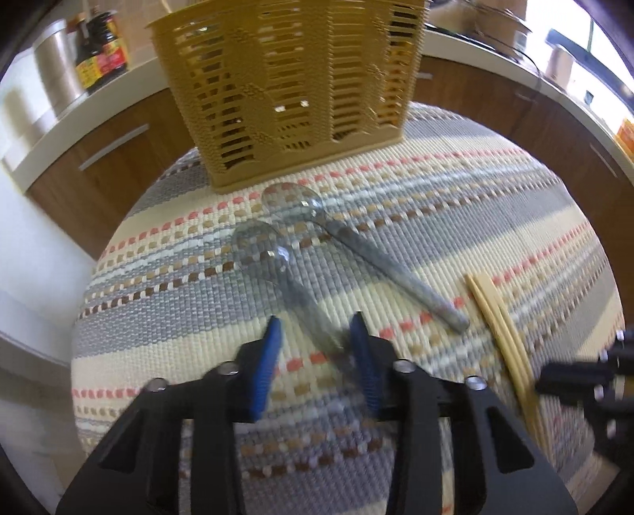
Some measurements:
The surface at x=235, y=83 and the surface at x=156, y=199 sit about 0.135 m from each other.
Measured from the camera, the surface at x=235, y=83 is 0.109 m away.
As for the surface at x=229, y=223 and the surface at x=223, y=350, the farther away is the surface at x=229, y=223.
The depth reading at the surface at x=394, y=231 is 0.156 m.
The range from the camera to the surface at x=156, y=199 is 0.185 m.
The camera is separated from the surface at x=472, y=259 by 0.143 m.
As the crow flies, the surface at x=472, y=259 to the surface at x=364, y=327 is 0.097 m.
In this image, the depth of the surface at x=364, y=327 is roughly 0.108 m.
